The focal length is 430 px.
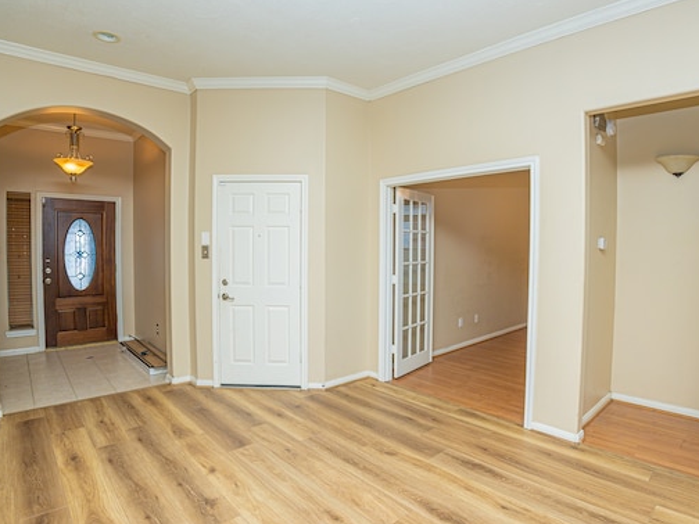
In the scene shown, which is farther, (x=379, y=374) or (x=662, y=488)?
(x=379, y=374)

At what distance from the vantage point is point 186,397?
13.5 feet

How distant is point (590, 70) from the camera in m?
2.96

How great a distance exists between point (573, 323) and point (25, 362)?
6.02 metres

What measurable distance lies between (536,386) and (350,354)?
1.92 meters

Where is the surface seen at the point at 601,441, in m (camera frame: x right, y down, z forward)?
(1.91, 1.36, 3.18)

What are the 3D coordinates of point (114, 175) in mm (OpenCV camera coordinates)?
(-3440, -1273, 6371)

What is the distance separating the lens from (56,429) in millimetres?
3415

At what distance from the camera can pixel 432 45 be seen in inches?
135

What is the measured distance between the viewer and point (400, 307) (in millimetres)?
4652

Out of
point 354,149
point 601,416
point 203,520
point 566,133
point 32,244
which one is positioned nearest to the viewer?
point 203,520

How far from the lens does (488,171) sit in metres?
3.55

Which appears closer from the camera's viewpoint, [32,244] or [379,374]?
[379,374]

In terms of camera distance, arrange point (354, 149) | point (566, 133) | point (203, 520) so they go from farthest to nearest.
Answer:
point (354, 149), point (566, 133), point (203, 520)

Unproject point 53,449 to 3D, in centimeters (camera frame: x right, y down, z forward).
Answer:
(-208, 132, 308)

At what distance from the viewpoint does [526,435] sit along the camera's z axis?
3260 mm

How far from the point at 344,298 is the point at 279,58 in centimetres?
236

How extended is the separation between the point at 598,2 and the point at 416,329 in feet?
11.4

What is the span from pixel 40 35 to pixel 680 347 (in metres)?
5.89

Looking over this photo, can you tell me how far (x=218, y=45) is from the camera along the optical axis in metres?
3.49

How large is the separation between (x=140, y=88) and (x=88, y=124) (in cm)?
207

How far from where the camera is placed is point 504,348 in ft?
19.3
